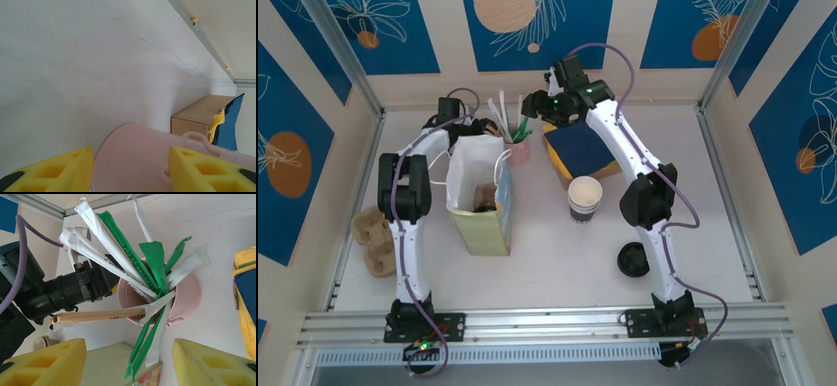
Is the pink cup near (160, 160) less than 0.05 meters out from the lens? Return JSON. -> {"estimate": false}
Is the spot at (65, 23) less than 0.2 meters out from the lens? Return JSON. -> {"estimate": true}
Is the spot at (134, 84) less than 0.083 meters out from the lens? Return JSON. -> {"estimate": false}
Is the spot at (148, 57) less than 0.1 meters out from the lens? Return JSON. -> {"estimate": false}
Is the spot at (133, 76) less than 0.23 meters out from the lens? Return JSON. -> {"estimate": true}
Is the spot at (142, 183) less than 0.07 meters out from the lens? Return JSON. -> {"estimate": false}
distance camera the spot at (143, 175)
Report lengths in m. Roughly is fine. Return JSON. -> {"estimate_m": 0.11}
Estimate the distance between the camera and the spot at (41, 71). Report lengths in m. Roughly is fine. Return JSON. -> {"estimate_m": 0.10}
